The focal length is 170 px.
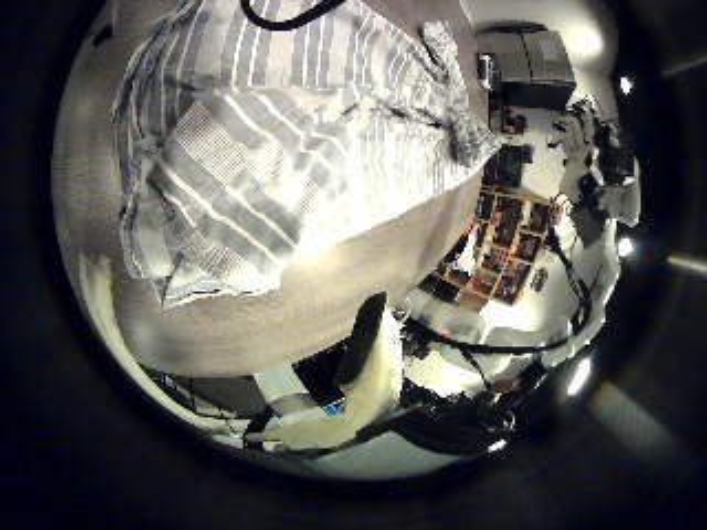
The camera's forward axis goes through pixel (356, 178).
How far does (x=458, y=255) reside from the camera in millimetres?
1414

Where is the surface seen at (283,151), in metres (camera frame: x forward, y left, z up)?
(0.074, 0.034, 0.013)

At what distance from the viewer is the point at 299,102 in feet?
0.267

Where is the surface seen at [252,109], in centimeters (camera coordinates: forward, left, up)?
(6.8, 4.9, 3.3)

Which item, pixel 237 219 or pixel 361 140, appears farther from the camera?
pixel 361 140

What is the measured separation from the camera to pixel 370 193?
189mm

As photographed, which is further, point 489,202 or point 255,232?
point 489,202

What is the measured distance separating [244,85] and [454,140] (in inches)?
14.11

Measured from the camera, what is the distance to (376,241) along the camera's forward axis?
0.238m

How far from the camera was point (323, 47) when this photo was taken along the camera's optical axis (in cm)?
13.0

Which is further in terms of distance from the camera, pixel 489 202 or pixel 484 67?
pixel 489 202

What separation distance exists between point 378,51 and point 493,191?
237.0 cm

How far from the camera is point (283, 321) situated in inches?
6.05

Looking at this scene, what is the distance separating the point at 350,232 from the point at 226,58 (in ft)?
0.646

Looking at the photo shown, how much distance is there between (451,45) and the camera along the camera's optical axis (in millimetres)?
298

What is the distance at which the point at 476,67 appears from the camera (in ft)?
1.754

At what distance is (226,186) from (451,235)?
2.063 feet

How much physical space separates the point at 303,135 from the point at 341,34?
14.0 centimetres

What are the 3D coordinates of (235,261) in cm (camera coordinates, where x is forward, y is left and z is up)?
(6.7, 6.1, -4.2)

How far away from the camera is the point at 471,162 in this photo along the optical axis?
0.306m

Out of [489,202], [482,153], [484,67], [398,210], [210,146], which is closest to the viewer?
[210,146]

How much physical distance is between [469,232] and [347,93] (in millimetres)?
1953

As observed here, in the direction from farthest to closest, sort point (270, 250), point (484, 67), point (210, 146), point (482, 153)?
point (484, 67), point (482, 153), point (270, 250), point (210, 146)
